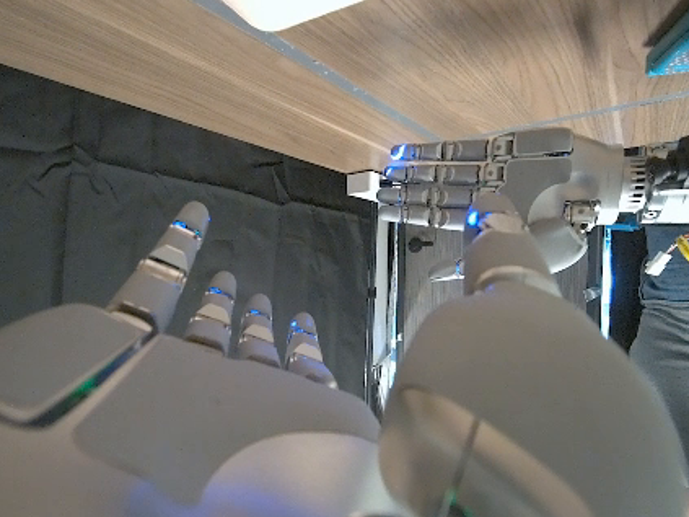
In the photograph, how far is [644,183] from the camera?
0.287 meters

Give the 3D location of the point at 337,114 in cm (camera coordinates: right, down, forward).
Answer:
(-1.0, -18.8, 52.3)

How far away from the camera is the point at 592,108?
0.503 metres

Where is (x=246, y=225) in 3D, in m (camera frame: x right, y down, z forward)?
(-0.203, -0.061, 0.741)

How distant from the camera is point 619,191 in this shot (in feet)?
0.964

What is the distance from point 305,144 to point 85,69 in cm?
33.0

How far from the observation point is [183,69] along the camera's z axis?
40.3 centimetres

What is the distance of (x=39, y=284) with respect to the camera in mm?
503

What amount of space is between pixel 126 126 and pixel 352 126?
0.353 m

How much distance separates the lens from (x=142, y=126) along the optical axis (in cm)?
57.6

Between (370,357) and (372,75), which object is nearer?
(372,75)

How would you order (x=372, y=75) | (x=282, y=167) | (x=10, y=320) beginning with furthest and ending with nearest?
(x=282, y=167)
(x=10, y=320)
(x=372, y=75)

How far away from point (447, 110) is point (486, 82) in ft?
0.263

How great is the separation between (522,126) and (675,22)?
230mm

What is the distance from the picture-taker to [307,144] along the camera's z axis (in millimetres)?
647

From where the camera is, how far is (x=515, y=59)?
38.6cm

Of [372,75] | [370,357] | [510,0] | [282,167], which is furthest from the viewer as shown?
[370,357]

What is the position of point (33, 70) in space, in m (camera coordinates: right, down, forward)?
(-0.353, -0.195, 0.404)

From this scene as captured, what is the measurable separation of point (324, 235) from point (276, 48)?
0.560 meters

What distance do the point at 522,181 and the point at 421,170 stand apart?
9.6 centimetres

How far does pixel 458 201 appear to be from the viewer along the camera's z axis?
0.357 meters

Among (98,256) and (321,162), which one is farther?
(321,162)
